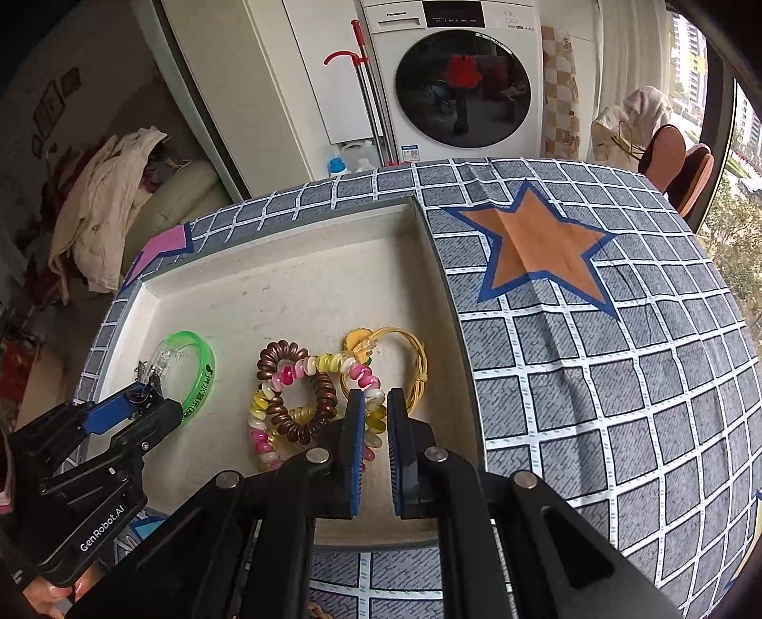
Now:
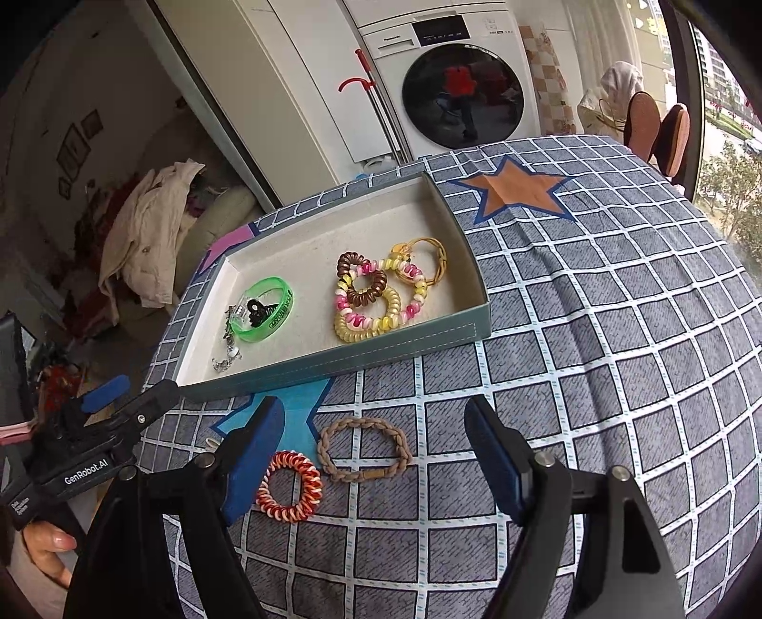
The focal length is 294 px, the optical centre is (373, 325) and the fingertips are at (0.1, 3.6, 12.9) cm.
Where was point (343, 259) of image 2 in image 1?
[269, 352]
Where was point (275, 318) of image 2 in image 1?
[189, 407]
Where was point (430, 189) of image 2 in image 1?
[416, 221]
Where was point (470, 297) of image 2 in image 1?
[460, 445]
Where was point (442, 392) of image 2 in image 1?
[393, 590]
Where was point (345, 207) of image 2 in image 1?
[293, 235]
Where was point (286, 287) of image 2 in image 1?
[205, 355]
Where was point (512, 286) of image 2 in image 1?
[520, 441]
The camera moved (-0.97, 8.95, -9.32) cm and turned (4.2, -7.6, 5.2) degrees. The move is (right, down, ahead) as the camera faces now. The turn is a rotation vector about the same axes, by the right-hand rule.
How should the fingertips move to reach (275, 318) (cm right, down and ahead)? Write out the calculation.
Same point in image 1: (189, 407)
Lens distortion: too large to triangulate
Estimated depth ≈ 26.4 cm
Right of the camera ≈ -9.1 cm
Down from the camera ≈ -0.6 cm
From the fingertips = (right, down, depth) - fingertips = (-9.1, -0.6, 26.4) - (0.1, 3.6, 12.9) = (-9.2, -4.2, 13.5) cm
Would the fingertips close on that exact spot? no
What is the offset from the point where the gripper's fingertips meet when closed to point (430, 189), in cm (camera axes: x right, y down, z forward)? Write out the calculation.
Same point in image 1: (416, 221)
Lens distortion: too large to triangulate
Estimated depth ≈ 30.2 cm
Right of the camera ≈ 6.5 cm
Down from the camera ≈ -15.4 cm
From the fingertips = (right, down, depth) - fingertips = (6.5, -15.4, 30.2) - (0.1, 3.6, 12.9) = (6.4, -19.0, 17.3) cm
Would the fingertips close on that exact spot? no
